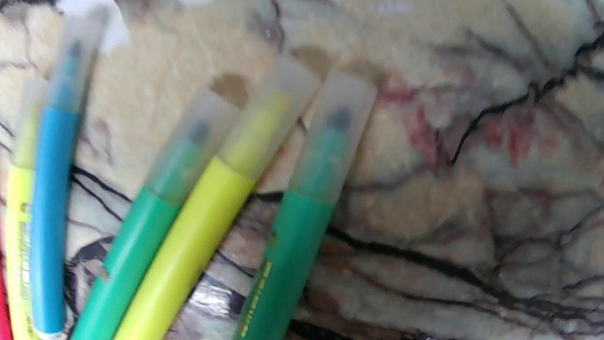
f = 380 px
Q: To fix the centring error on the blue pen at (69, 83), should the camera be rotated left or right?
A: left
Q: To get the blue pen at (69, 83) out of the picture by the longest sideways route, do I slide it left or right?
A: right
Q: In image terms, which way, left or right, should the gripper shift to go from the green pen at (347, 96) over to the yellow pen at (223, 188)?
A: left
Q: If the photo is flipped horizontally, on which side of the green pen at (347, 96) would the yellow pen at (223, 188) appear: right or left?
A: right
